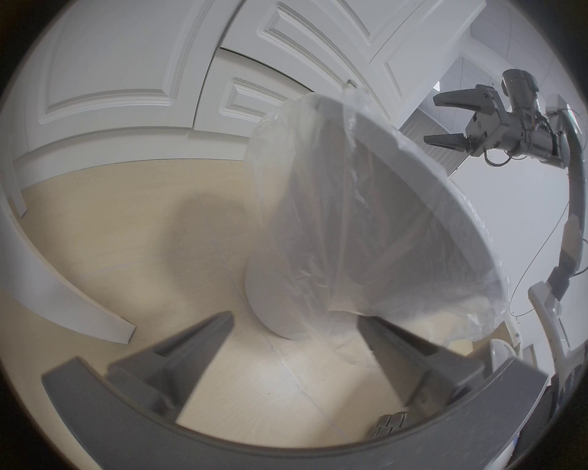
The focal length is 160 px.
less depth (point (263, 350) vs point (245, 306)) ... point (263, 350)
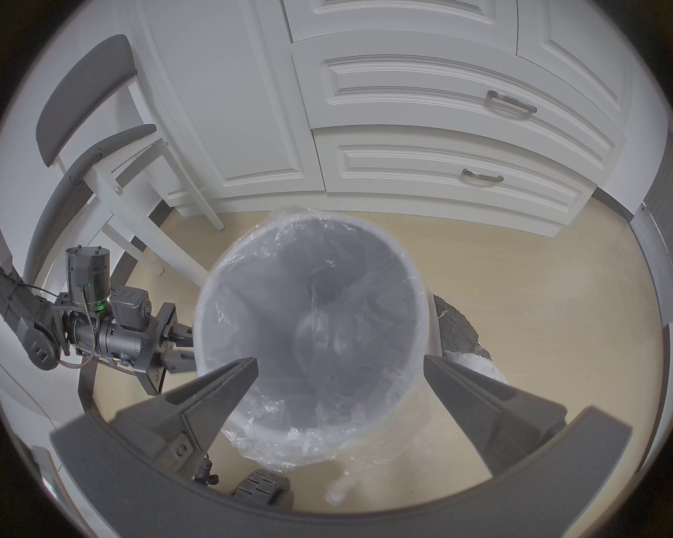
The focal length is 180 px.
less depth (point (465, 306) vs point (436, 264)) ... point (465, 306)
